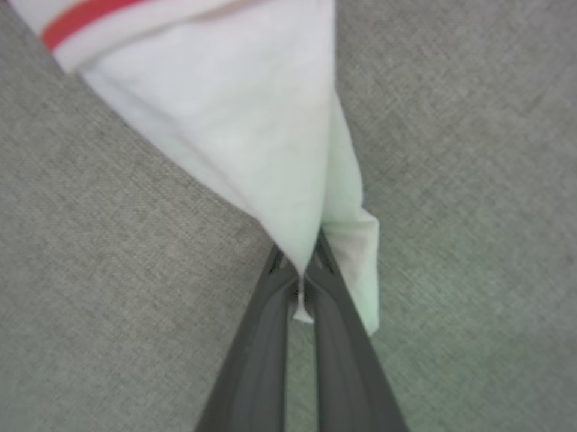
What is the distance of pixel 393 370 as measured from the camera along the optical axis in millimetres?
104

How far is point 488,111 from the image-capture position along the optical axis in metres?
0.086

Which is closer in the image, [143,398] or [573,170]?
[573,170]

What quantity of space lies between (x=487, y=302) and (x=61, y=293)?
0.150 metres

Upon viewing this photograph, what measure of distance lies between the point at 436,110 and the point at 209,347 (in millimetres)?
109

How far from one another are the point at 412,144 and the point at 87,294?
0.120 metres

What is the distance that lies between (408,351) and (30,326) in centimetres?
14.0

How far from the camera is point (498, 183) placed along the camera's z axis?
9.1cm

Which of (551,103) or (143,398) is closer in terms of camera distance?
(551,103)

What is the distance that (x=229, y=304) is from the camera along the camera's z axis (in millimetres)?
100

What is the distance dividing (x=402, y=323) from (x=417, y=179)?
0.163 ft

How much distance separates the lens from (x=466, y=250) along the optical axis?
95 millimetres

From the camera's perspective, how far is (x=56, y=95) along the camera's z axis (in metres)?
0.088

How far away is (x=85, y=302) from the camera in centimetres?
10.4

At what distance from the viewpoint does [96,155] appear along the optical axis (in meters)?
0.091

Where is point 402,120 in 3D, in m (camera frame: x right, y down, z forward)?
(0.034, -0.029, 0.087)

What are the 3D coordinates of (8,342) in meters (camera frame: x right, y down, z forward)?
(-0.110, 0.050, 0.113)

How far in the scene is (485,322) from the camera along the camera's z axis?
3.94 inches

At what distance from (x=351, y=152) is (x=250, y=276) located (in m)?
0.051

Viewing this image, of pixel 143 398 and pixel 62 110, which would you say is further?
pixel 143 398

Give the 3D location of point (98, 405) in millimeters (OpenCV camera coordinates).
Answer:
(-76, 76, 116)
